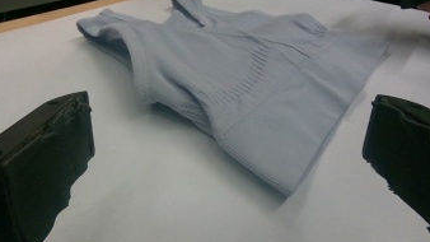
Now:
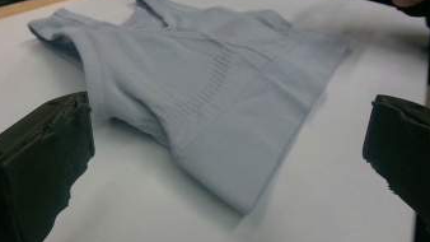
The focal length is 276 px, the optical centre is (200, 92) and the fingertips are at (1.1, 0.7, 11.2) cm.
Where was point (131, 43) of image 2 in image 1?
[173, 38]
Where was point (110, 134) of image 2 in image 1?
[151, 119]
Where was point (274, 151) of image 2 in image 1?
[314, 141]
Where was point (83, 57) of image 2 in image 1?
[129, 48]
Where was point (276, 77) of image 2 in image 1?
[314, 72]
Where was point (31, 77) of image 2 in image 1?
[78, 68]
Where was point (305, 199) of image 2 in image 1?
[348, 187]
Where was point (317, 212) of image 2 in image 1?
[361, 200]
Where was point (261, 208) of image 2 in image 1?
[302, 192]
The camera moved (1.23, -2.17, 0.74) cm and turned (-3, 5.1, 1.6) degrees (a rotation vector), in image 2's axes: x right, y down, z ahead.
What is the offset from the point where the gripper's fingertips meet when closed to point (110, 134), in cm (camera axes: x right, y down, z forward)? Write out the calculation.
Same point in image 1: (151, 119)
Lens distortion: small
Without the rotation = (151, 119) rotated by (3, -5.1, -1.6) degrees = (126, 107)
Disparity in y = 107 - 134 = -27 px
Pixels from centre = 107 - 92 = 15 px
Depth = (focal length × move down - pixels from centre × move ahead) / disparity = (276 × (-2.17) - 15 × 0.74) / (-27) = (-598.92 - 11.1) / (-27) = -610.02 / (-27) = 22.6 cm
Right of the camera = (x - centre x) × depth / focal length = (110 - 200) × 22.6 / 276 = -7.4 cm
Down from the camera = (y - centre y) × depth / focal length = (134 - 92) × 22.6 / 276 = 3.4 cm
From the fingertips = (right, down, depth) - fingertips = (-7.4, 3.4, 22.6) - (1.1, 0.7, 11.2) = (-8.5, 2.7, 11.4) cm
Would closing now pinch that exact spot? no
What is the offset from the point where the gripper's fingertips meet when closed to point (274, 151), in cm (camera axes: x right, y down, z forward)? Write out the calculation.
Same point in image 1: (314, 141)
Lens distortion: small
Without the rotation = (314, 141) rotated by (3, -5.1, -1.6) degrees = (287, 122)
Disparity in y = 122 - 151 = -29 px
Pixels from centre = 122 - 92 = 30 px
Depth = (focal length × move down - pixels from centre × move ahead) / disparity = (276 × (-2.17) - 30 × 0.74) / (-29) = (-598.92 - 22.2) / (-29) = -621.12 / (-29) = 21.4 cm
Right of the camera = (x - centre x) × depth / focal length = (274 - 200) × 21.4 / 276 = 5.7 cm
Down from the camera = (y - centre y) × depth / focal length = (151 - 92) × 21.4 / 276 = 4.6 cm
From the fingertips = (right, down, depth) - fingertips = (5.7, 4.6, 21.4) - (1.1, 0.7, 11.2) = (4.6, 3.9, 10.2) cm
Would closing now pinch that exact spot? no
